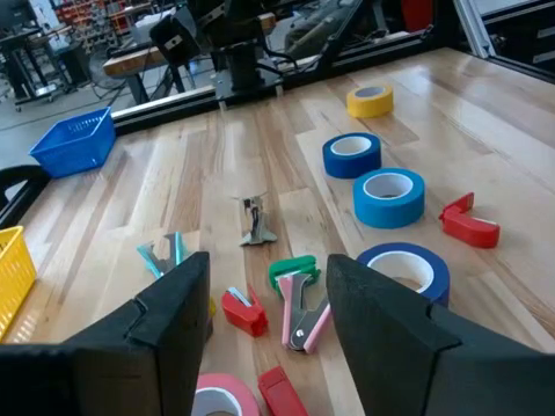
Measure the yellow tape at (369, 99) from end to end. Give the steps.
True span ≈ 6.1 cm
Opposite edges: (346, 104), (392, 99)
Span in the image = √((392 − 346)² + (104 − 99)²) = 46 px
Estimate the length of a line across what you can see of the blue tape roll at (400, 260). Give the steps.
True span ≈ 5.6 cm
Opposite edges: (376, 246), (449, 286)
Span in the image = √((449 − 376)² + (286 − 246)²) = 83 px
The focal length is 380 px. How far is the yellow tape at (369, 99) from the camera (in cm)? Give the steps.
Depth = focal length × true span ÷ span in the image = 380 × 6.1 ÷ 46 = 50.4 cm
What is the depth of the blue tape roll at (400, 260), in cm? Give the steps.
Depth = focal length × true span ÷ span in the image = 380 × 5.6 ÷ 83 = 25.6 cm
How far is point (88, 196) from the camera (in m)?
0.542
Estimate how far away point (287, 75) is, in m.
0.690
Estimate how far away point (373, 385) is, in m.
0.079
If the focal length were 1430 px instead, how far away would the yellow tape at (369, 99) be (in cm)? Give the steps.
Depth = focal length × true span ÷ span in the image = 1430 × 6.1 ÷ 46 = 189.6 cm
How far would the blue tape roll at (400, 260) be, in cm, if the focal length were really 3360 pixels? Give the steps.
Depth = focal length × true span ÷ span in the image = 3360 × 5.6 ÷ 83 = 226.7 cm
